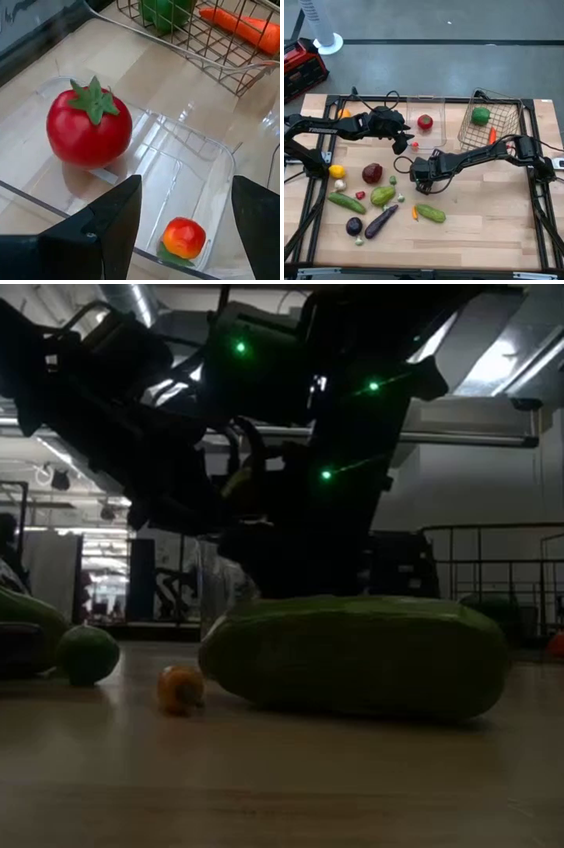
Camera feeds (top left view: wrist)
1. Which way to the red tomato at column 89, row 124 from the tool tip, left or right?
Left
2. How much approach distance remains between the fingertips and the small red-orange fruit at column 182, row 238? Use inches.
2.1 inches
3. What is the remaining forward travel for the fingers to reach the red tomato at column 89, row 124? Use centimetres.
8.1 centimetres
